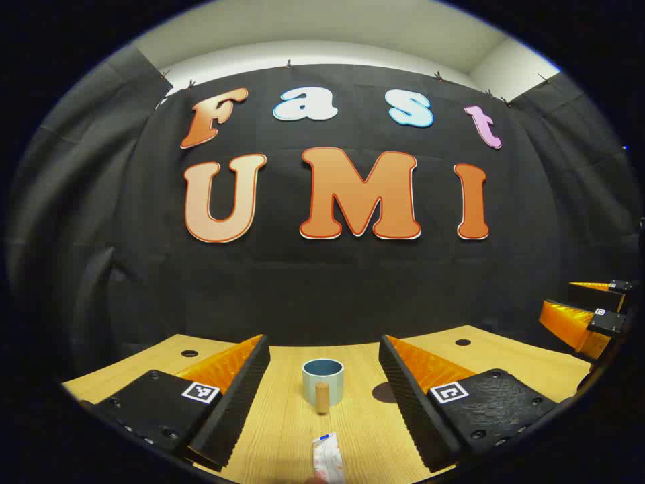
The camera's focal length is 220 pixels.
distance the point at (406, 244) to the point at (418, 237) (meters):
0.04
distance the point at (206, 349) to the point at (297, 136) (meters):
0.81
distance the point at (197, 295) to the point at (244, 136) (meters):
0.61
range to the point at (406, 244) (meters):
0.61
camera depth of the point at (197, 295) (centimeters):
59
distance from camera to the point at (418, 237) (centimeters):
60
